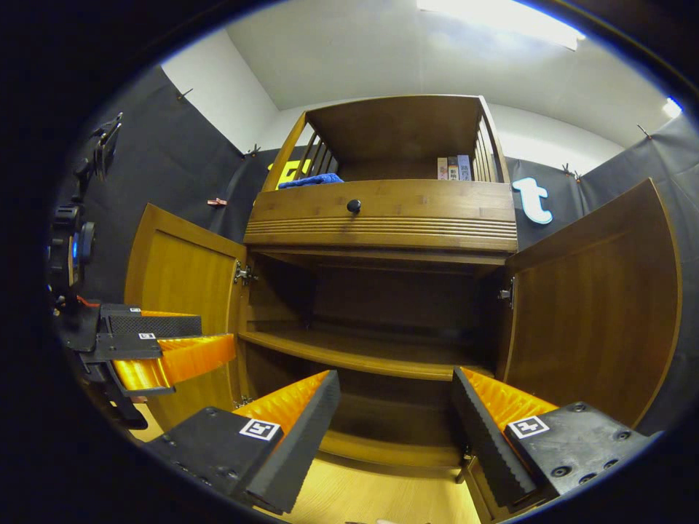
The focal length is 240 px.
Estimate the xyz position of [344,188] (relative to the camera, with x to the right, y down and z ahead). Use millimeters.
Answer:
(-14, -170, 463)

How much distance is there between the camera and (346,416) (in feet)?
1.901

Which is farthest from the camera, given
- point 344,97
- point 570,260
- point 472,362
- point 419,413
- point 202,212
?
point 344,97

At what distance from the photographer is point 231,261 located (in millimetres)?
458

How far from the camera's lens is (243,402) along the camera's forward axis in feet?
1.462

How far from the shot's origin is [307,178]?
22.08 inches

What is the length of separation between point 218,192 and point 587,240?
58.13 inches

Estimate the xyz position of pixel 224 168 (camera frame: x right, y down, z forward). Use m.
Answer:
(-0.782, -0.626, 1.170)

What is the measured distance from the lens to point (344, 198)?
454 millimetres

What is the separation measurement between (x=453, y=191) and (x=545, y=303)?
0.893 ft

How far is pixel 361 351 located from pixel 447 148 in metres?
0.833

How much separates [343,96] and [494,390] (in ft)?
8.699

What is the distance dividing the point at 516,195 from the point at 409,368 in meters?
0.980

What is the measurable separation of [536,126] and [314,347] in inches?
93.59

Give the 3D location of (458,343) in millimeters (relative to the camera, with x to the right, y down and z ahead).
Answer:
(328, 289, 630)

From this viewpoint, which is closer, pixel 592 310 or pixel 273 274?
pixel 592 310

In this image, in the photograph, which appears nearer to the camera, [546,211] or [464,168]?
[464,168]

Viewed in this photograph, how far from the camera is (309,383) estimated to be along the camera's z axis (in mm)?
126

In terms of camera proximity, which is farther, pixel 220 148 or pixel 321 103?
pixel 321 103

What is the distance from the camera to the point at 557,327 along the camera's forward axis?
172mm

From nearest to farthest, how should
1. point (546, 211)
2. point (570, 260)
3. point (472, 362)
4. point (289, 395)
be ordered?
point (289, 395) → point (570, 260) → point (472, 362) → point (546, 211)

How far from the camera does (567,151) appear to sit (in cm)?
104.9

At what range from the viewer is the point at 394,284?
2.452 feet
